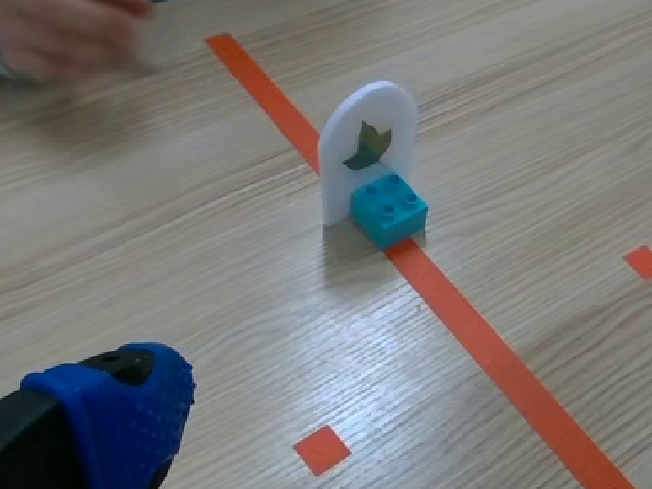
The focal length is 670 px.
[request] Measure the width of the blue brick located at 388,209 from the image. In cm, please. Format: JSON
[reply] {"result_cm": 3.5}
